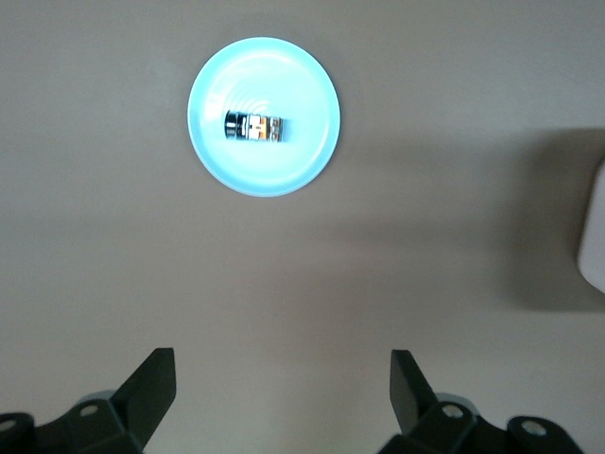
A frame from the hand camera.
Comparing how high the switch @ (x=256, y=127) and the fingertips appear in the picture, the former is higher.
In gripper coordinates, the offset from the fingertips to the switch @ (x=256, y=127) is 5 cm to the left, 16 cm up and 28 cm forward.
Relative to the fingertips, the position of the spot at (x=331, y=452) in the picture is lower.
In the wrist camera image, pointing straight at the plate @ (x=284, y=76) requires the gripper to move up.
